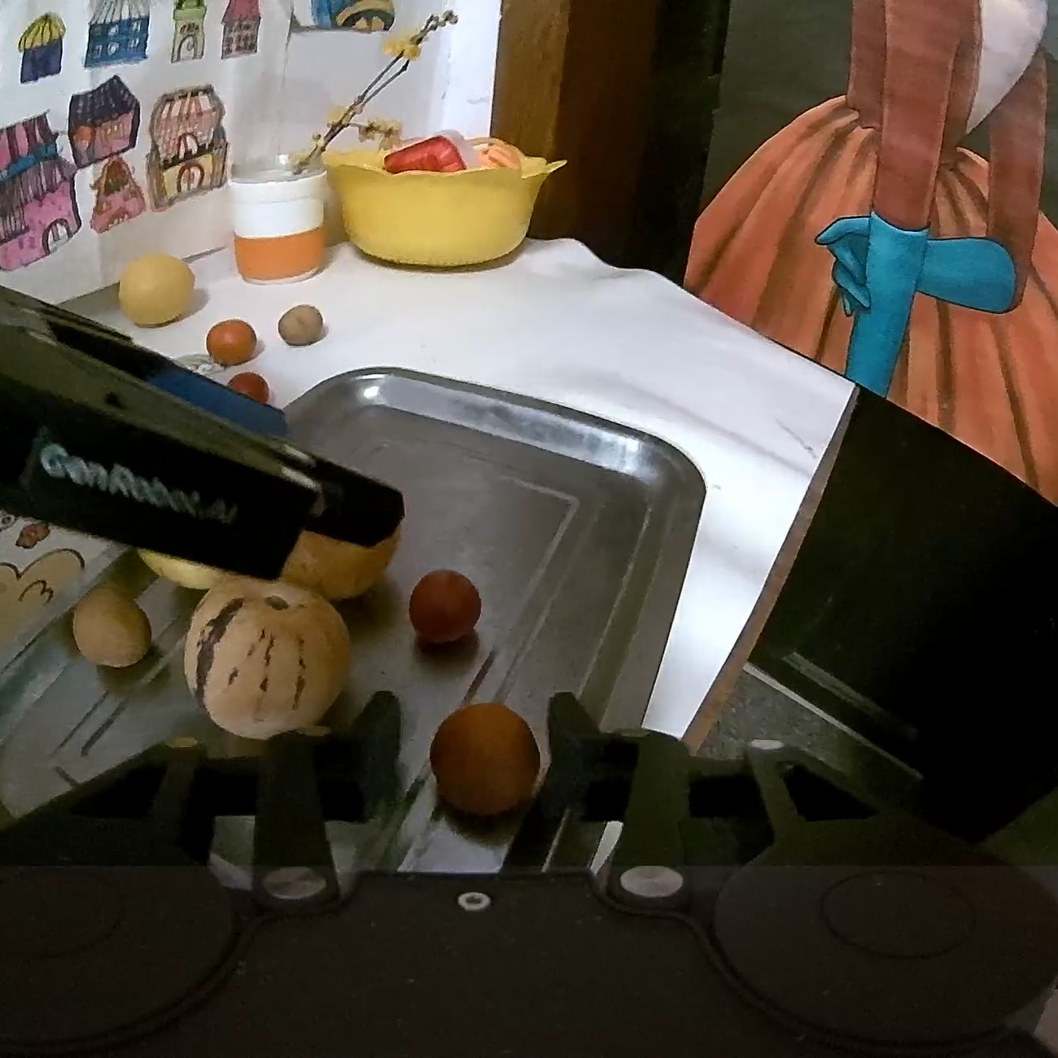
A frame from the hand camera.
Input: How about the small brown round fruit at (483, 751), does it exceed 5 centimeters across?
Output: no
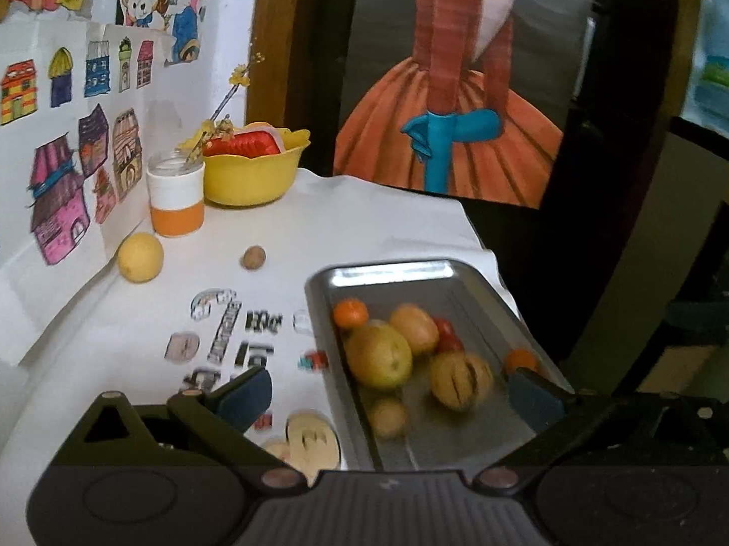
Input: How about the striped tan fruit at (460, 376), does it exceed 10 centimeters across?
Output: no
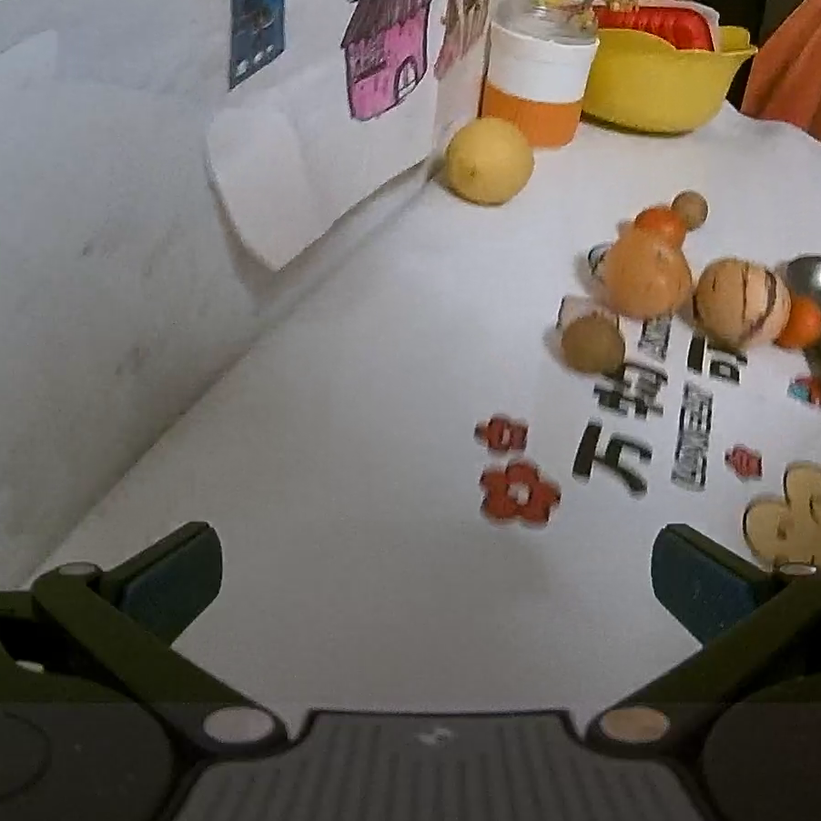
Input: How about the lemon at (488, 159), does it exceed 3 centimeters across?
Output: yes
